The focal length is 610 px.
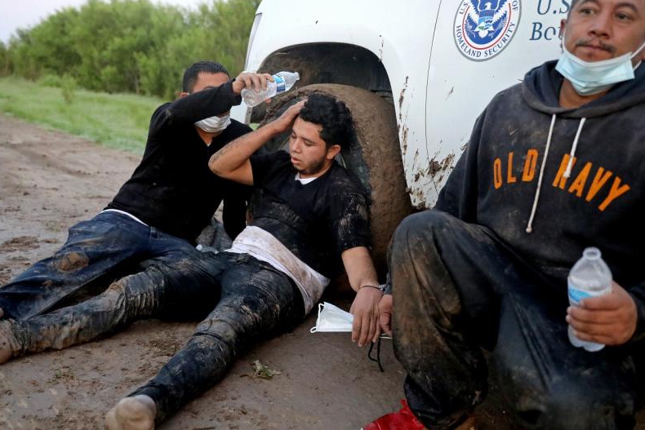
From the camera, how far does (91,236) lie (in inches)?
127

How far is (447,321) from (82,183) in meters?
5.89

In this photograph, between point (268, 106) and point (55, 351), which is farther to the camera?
point (268, 106)

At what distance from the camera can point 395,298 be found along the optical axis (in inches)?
82.0

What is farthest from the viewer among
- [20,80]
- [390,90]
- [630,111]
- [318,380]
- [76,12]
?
[76,12]

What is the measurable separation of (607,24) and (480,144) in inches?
22.2

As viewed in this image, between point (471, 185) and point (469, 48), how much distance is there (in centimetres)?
72

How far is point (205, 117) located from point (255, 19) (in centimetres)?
115

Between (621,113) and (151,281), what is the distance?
217 centimetres

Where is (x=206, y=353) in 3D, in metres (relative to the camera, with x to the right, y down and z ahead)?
(-0.47, 0.56, 2.44)

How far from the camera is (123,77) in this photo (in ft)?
113

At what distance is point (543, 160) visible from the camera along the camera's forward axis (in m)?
2.04

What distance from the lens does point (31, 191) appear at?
20.3 ft

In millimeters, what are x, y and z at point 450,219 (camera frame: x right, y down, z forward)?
(434, 17, 2066)

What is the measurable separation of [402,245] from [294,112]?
4.78 feet

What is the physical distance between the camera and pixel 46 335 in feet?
8.81

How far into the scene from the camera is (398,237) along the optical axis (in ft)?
6.92

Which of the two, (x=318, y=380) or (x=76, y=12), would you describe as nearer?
(x=318, y=380)

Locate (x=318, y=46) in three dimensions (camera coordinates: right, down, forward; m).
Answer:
(-0.02, -1.05, 3.82)

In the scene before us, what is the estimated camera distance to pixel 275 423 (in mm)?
2247

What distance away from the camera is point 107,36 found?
1455 inches

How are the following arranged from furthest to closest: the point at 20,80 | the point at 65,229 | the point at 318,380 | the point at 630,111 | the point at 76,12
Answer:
the point at 76,12 → the point at 20,80 → the point at 65,229 → the point at 318,380 → the point at 630,111

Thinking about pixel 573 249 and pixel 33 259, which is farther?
pixel 33 259
